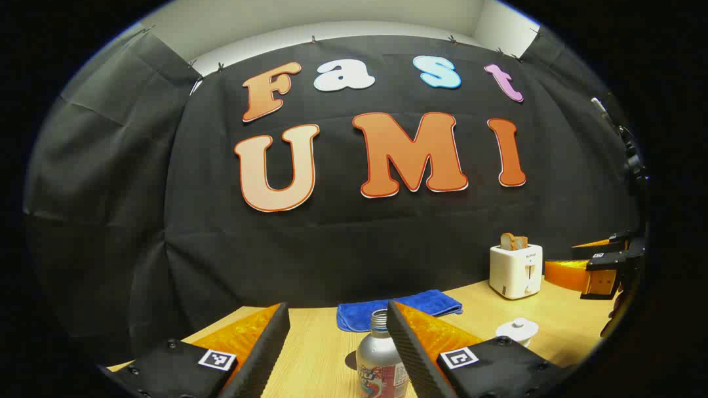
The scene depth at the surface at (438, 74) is 0.853 metres.
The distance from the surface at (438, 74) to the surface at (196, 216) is 1.375 metres.
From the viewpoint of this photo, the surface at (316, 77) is 0.808 metres away.
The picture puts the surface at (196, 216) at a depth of 0.675 metres.
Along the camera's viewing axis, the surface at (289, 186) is 0.711 metres out.
